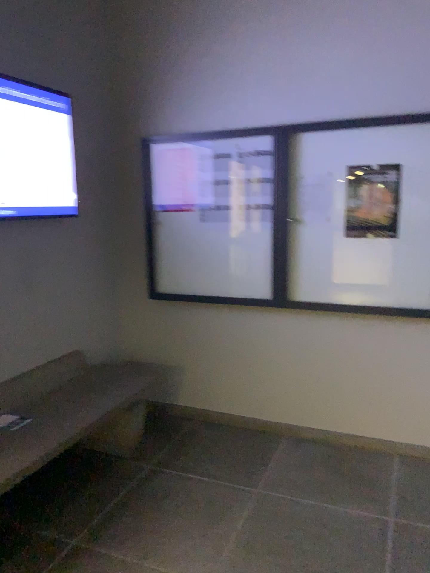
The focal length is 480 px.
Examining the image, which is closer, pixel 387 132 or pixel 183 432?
pixel 387 132

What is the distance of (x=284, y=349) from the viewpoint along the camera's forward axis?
10.3 feet

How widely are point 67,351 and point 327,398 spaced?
170 centimetres

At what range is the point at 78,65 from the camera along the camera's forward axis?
3.00m

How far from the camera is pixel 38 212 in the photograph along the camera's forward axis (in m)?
2.63

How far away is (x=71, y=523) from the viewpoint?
7.59 ft

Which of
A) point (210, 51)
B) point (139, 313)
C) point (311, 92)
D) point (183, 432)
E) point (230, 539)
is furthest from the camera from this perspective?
point (139, 313)

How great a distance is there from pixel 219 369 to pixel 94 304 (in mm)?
985

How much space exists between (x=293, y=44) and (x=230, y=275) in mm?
1468

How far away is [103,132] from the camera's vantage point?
129 inches

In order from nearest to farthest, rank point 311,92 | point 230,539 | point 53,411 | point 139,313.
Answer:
point 230,539 → point 53,411 → point 311,92 → point 139,313

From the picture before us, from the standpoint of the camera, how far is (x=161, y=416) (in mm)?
3447

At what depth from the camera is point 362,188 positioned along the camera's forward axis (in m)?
2.79

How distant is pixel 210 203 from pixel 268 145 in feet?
1.77

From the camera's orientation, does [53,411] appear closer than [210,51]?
Yes

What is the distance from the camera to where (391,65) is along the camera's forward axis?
2.63 meters

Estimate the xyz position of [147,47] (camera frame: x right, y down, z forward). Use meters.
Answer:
(-0.45, -1.57, 3.20)

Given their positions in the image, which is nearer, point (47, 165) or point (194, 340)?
point (47, 165)

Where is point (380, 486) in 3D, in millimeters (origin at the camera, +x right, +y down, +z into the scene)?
(904, 1116, 2582)

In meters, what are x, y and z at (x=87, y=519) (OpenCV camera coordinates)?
(-0.62, 1.18, 2.34)

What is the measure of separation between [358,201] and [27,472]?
2.23 meters

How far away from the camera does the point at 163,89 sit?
3.20 metres

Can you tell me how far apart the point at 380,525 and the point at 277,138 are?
85.8 inches
